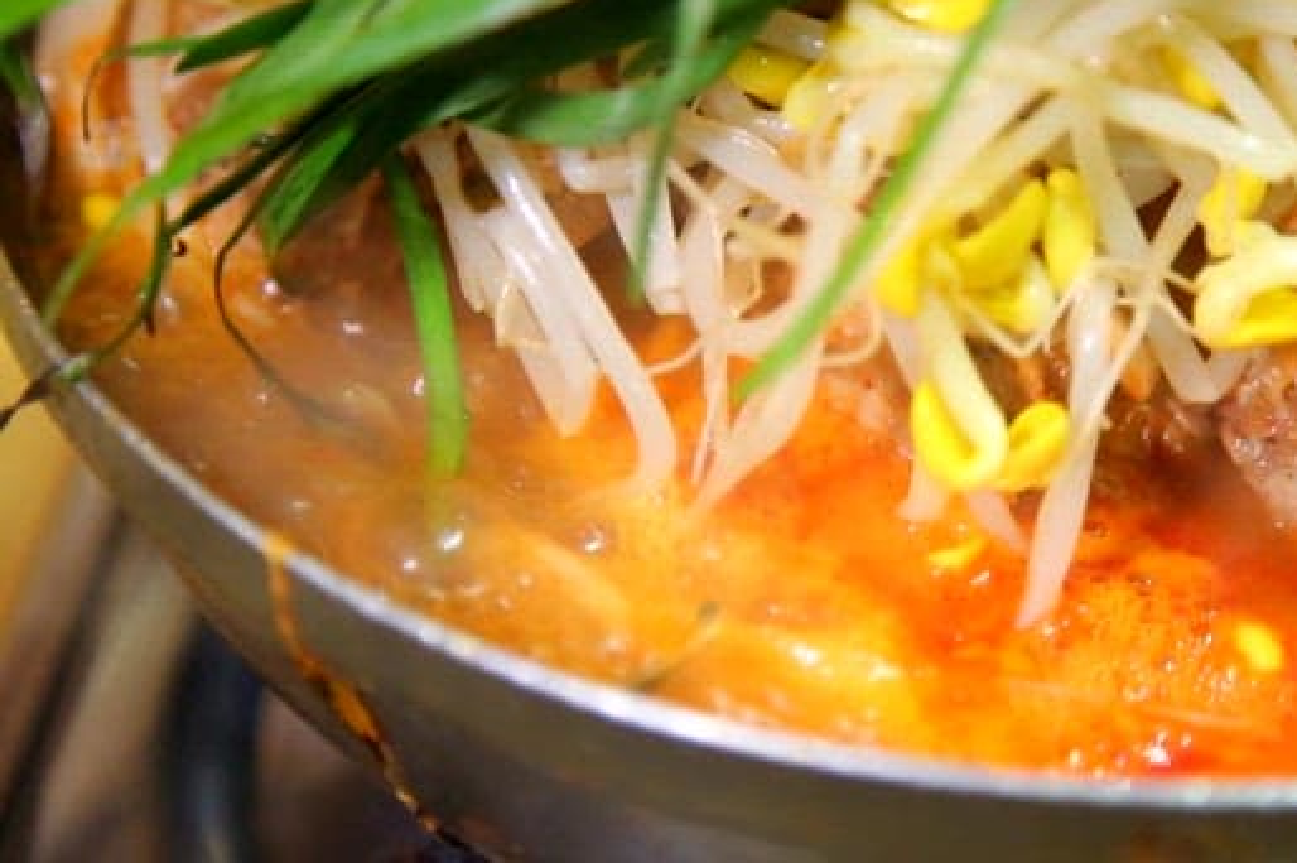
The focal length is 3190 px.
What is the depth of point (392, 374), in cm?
33.3
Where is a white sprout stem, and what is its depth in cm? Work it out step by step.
Position in the image: (586, 311)
Endpoints: (485, 132), (672, 473)
Size in the image = √((672 − 485)² + (473 − 132)²) = 389 px
Real size ≈ 3.9 cm
Distance = focal length × real size / size in the image = 3190 × 3.9 / 389 = 32.0 cm
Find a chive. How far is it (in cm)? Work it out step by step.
Position in the image: (430, 321)
Endpoints: (397, 155), (455, 473)
Size in the image = √((455 − 397)² + (473 − 155)²) = 323 px
Real size ≈ 3.2 cm
Distance = focal length × real size / size in the image = 3190 × 3.2 / 323 = 31.6 cm
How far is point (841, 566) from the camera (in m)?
0.317
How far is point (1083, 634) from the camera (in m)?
0.311
